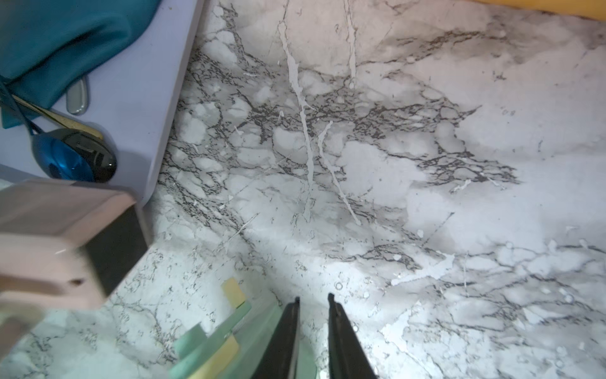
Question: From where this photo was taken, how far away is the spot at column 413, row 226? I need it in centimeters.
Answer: It's about 15.1 cm away.

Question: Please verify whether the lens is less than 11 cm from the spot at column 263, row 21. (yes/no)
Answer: No.

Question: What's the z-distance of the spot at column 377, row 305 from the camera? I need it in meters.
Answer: Around 0.153 m.

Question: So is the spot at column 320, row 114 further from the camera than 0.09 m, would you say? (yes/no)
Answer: Yes.

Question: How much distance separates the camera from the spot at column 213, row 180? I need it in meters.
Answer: 0.172 m.

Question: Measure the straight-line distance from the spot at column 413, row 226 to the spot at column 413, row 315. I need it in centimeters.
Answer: About 5.9 cm apart.

